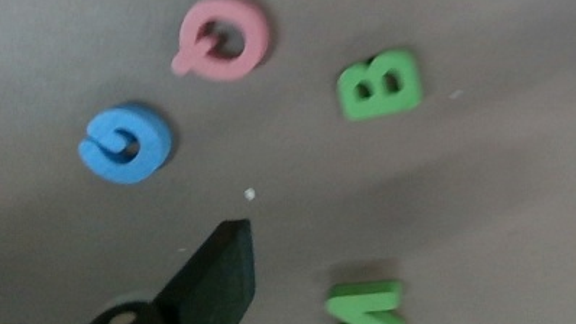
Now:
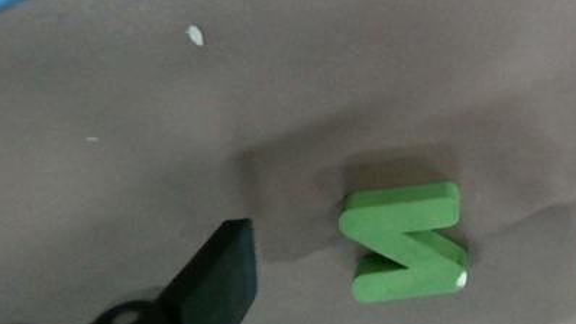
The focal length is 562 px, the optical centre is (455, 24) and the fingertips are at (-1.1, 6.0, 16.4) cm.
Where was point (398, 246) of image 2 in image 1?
[361, 320]
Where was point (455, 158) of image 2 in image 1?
[398, 268]
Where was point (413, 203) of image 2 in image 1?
[371, 294]
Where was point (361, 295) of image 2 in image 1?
out of view
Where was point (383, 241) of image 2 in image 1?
[351, 316]
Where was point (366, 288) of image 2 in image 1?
out of view
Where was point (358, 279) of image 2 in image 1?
out of view
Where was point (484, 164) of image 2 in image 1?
[416, 272]
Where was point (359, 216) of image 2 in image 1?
[338, 301]
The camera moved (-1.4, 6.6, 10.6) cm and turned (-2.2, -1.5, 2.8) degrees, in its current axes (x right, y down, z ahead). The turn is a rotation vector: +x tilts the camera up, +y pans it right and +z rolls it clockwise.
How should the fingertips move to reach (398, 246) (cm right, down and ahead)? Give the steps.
Match in image 1: (361, 320)
Lens distortion: too large to triangulate
Depth by eye ≈ 14.8 cm
Right of the camera = (x − centre x) × depth ÷ focal length = (398 − 455) × 14.8 ÷ 562 = -1.5 cm
Down from the camera = (y − centre y) × depth ÷ focal length = (246 − 24) × 14.8 ÷ 562 = 5.8 cm
From the fingertips = (right, down, depth) − fingertips = (-1.5, 5.8, 14.8) − (-1.1, 6.0, 16.4) = (-0.4, -0.2, -1.6) cm
Between the fingers? yes
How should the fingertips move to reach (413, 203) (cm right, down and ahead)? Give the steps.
Match in image 1: (371, 294)
Lens distortion: too large to triangulate
Depth by eye ≈ 14.5 cm
Right of the camera = (x − centre x) × depth ÷ focal length = (413 − 455) × 14.5 ÷ 562 = -1.1 cm
Down from the camera = (y − centre y) × depth ÷ focal length = (203 − 24) × 14.5 ÷ 562 = 4.6 cm
From the fingertips = (right, down, depth) − fingertips = (-1.1, 4.6, 14.5) − (-1.1, 6.0, 16.4) = (0.0, -1.4, -1.9) cm
Between the fingers? maybe
